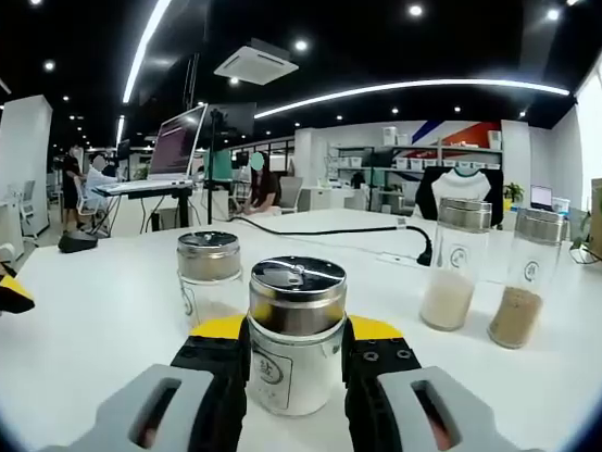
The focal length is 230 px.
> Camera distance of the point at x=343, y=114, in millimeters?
5050 millimeters
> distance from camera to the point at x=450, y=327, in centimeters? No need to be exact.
17 centimeters
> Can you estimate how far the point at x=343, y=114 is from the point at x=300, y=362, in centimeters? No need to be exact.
577 centimeters
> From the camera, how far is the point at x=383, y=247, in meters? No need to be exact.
0.46 meters
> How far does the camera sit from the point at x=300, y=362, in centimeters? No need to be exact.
9 centimeters
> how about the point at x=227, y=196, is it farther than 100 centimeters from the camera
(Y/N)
Y
